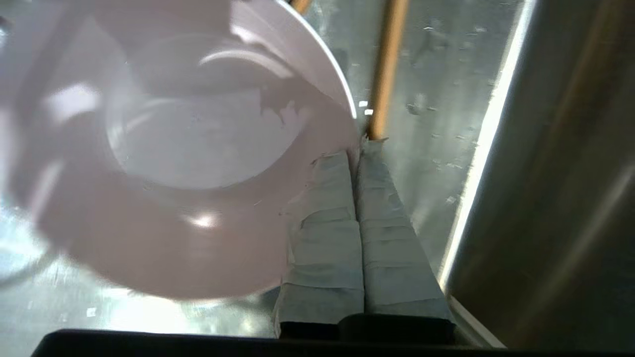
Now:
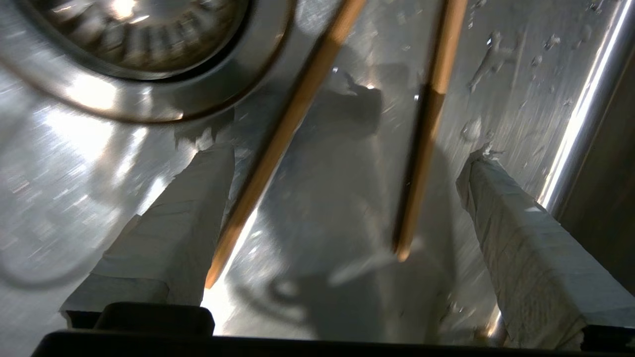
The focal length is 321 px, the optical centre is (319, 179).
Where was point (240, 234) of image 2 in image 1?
hidden
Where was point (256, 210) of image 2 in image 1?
hidden
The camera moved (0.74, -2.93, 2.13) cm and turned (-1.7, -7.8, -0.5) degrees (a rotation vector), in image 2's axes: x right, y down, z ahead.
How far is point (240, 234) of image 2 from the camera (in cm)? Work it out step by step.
In image 1: hidden, so can't triangulate
Depth ≈ 17.1 cm
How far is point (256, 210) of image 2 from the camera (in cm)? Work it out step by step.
In image 1: hidden, so can't triangulate
Depth ≈ 16.7 cm
